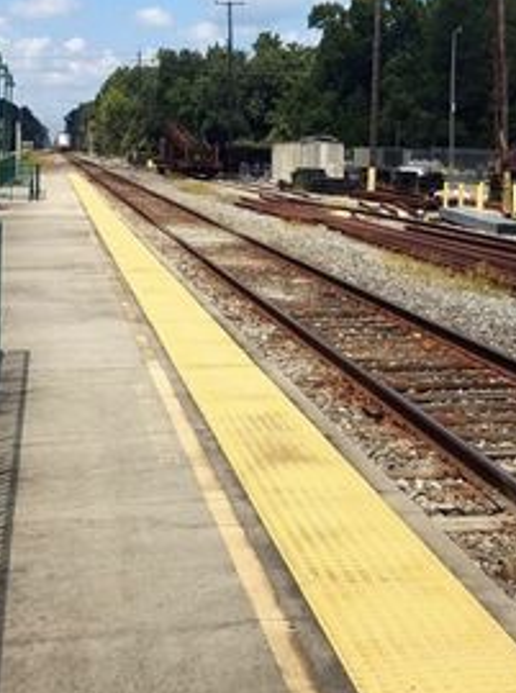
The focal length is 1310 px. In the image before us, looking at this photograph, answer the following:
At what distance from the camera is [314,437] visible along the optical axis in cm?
926

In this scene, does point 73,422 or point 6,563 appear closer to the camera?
point 6,563

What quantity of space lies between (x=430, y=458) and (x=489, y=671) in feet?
13.0

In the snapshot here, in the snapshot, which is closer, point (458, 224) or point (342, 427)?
point (342, 427)

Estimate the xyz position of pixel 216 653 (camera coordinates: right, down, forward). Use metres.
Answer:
(-0.16, 1.20, 5.40)

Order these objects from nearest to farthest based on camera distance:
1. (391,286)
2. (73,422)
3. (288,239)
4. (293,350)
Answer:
(73,422)
(293,350)
(391,286)
(288,239)

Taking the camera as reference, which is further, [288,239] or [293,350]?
[288,239]

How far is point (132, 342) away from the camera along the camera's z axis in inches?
538

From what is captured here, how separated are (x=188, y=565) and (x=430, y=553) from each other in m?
1.20

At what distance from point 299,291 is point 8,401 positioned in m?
9.27

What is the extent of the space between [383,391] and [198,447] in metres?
2.47

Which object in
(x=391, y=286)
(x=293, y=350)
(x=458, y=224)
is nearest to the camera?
(x=293, y=350)

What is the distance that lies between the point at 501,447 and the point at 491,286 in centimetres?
1136

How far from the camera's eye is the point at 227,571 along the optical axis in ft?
21.1

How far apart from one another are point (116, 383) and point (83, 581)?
5086 millimetres

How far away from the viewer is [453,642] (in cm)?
547

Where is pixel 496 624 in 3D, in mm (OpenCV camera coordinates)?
(1011, 1164, 5679)

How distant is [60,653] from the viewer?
5.45 metres

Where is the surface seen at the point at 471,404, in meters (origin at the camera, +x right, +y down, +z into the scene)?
(1.77, 0.48, 10.97)

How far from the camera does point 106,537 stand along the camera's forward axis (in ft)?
23.0

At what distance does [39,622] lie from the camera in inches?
228

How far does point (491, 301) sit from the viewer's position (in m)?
18.6

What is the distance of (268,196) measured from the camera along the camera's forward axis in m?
52.9
